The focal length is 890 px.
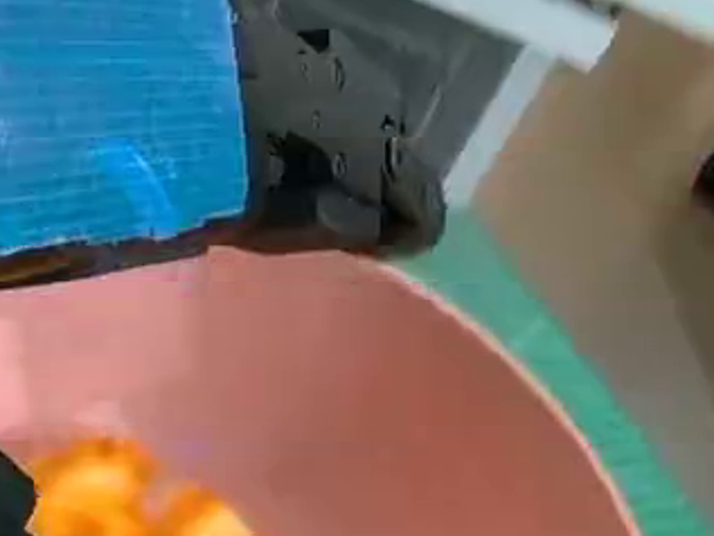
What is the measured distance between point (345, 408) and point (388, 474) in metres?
0.023

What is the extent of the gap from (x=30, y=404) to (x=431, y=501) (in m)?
0.114

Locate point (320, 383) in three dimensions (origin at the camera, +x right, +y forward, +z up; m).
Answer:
(-0.011, 0.261, -0.034)

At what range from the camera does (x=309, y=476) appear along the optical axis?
0.260m

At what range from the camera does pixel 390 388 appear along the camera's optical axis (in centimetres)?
25.7

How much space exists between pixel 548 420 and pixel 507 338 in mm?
205

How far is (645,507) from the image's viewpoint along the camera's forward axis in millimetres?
382

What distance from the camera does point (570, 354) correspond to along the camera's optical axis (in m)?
0.455

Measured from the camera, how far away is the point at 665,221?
2261mm

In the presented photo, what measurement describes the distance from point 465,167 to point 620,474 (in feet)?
2.735

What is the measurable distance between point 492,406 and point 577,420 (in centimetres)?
17.9

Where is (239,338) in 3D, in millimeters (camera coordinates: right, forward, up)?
(-35, 258, -21)

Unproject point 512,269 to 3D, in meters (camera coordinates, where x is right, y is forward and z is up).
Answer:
(0.084, 0.500, -0.002)

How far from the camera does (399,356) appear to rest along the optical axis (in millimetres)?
257

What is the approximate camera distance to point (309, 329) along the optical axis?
10.21 inches

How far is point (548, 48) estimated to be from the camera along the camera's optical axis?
105.3 cm

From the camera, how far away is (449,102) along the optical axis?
118.3 centimetres

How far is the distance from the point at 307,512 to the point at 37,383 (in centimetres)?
8.7
